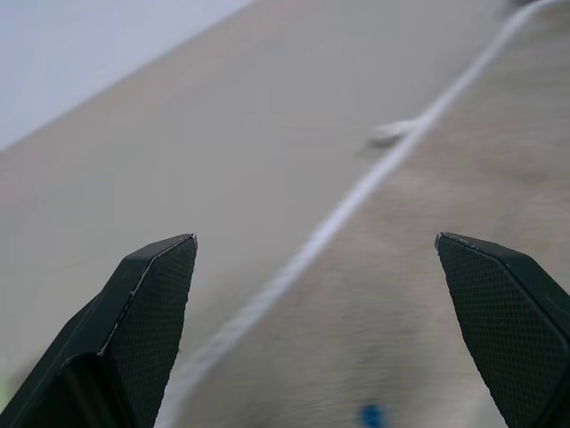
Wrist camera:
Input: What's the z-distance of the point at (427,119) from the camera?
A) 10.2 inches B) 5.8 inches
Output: A
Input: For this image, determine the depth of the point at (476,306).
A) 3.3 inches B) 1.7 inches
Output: A
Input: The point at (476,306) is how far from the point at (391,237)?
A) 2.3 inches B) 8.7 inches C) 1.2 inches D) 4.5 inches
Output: D
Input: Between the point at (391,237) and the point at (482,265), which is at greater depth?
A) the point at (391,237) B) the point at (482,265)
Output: A
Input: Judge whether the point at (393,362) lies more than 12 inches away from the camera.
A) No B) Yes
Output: A
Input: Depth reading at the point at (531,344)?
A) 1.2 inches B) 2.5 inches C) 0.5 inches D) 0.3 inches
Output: B
